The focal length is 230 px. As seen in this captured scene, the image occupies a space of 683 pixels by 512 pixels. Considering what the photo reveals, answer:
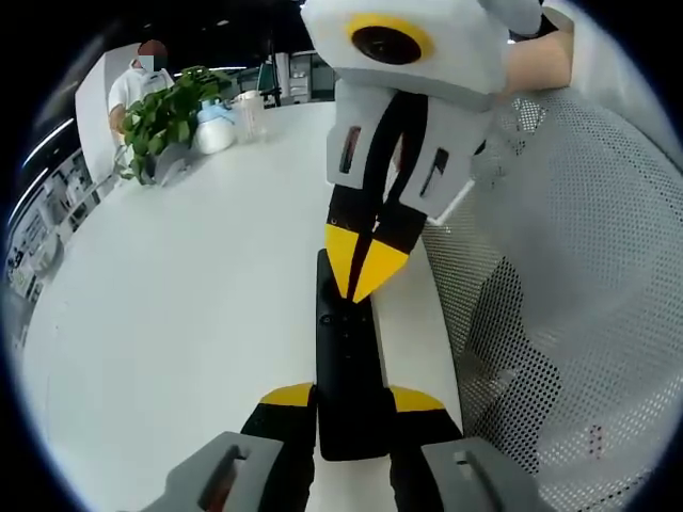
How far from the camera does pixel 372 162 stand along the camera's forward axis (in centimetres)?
10.7

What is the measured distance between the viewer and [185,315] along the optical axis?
154 mm

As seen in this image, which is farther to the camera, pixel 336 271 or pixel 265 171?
pixel 265 171

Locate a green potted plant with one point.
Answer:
[165, 112]

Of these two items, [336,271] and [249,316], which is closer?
[336,271]

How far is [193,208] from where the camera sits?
26.7cm

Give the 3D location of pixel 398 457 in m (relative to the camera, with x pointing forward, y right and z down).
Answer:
(0.061, 0.016, 0.066)

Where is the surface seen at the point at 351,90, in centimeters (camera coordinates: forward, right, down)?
(8.8, -0.1, -9.7)

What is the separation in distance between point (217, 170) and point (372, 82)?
420 millimetres

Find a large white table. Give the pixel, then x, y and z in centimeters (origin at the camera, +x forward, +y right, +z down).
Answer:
(192, 277), at (18.1, -15.9, 0.2)

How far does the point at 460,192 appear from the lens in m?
0.095

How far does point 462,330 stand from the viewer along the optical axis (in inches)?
6.66

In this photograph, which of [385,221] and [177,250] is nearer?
[385,221]

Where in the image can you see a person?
(133, 85)

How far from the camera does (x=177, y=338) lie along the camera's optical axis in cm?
14.0

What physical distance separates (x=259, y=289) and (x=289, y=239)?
63mm

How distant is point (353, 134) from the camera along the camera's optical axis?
0.335 ft

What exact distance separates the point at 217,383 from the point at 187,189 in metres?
0.380

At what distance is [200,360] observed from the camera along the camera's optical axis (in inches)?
5.16

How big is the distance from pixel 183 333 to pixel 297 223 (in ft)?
0.519
